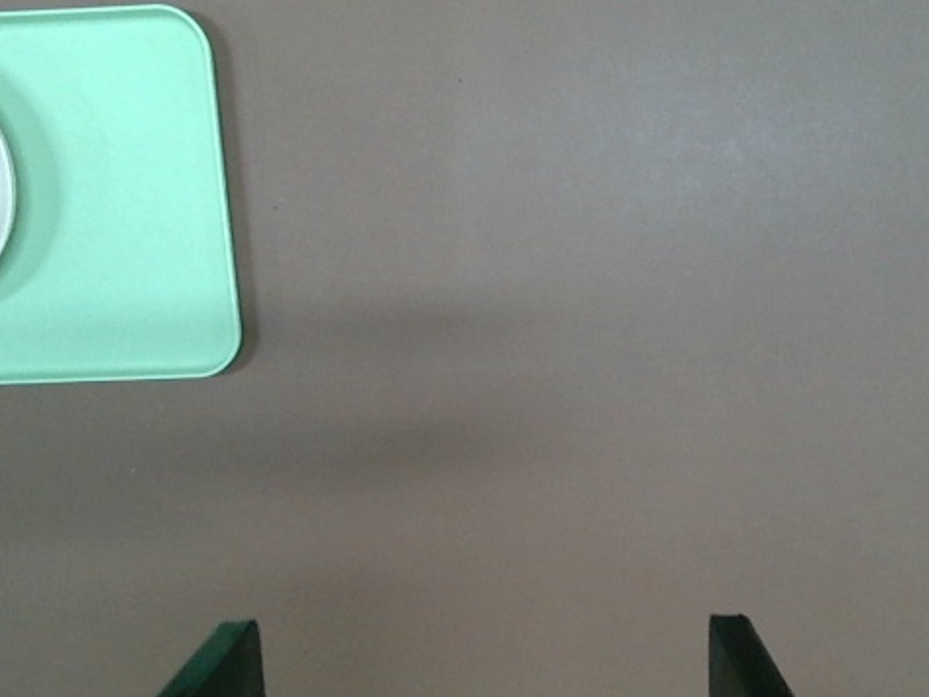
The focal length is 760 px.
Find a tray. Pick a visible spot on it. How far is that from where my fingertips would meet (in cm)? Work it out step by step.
Where the fingertips would meet: at (487, 629), depth ~ 16.4 cm
Tray: at (110, 285), depth ~ 56.8 cm
Ahead = object depth - fingertip depth = 56.8 - 16.4 = 40.4 cm
Right of the fingertips ~ -31.0 cm
Down from the fingertips ~ -11.0 cm
Straight-line distance = sqrt(ahead**2 + right**2 + down**2) = sqrt(40.4**2 + (-31.0)**2 + (-11.0)**2) = 52.1 cm
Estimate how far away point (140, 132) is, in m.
0.547
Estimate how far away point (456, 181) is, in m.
0.549
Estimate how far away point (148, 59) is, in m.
0.537
